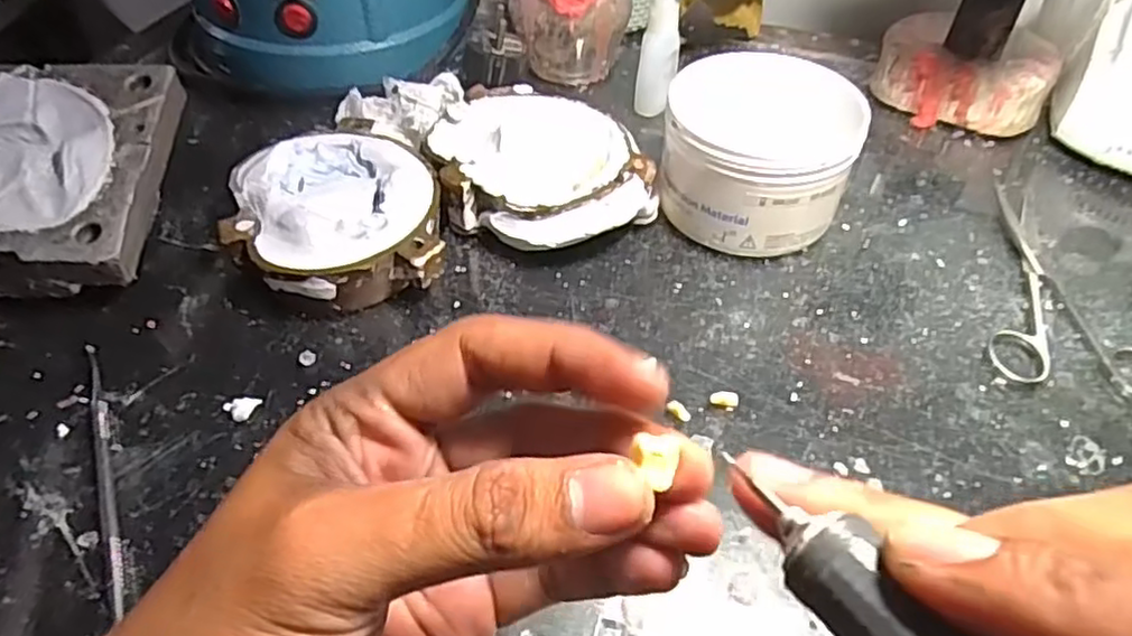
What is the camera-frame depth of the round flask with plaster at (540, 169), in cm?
37.2
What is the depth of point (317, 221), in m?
0.32
